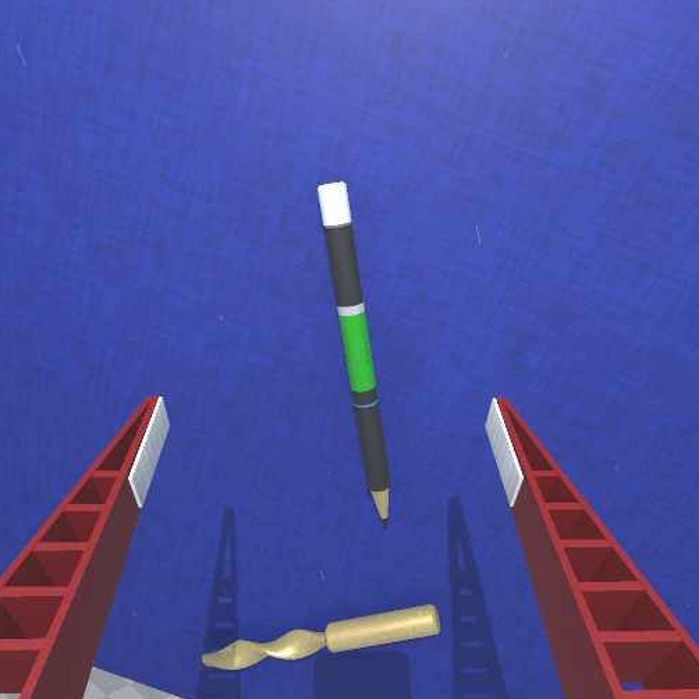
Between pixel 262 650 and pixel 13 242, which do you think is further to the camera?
pixel 262 650

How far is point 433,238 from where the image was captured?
19.1 centimetres

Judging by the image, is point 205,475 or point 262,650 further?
point 262,650

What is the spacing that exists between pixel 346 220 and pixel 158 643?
24.8 cm

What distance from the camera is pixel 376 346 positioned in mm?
208

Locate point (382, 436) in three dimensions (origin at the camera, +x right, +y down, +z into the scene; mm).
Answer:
(14, 36, 215)

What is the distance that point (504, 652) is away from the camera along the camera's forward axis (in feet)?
0.853

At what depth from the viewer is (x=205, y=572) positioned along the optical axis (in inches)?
10.24

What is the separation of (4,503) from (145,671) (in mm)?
122

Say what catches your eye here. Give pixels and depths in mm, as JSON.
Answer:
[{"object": "pen", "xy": [355, 339], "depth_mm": 197}]

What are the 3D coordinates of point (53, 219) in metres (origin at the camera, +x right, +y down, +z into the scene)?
(-0.117, -0.051, 0.202)

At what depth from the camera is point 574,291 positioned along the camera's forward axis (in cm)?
19.3

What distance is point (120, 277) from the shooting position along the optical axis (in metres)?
0.208

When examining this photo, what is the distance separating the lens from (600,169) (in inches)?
6.98

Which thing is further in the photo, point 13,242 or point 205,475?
point 205,475

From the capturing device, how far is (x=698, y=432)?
0.685 feet

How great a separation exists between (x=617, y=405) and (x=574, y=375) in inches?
0.88

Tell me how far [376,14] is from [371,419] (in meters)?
0.145
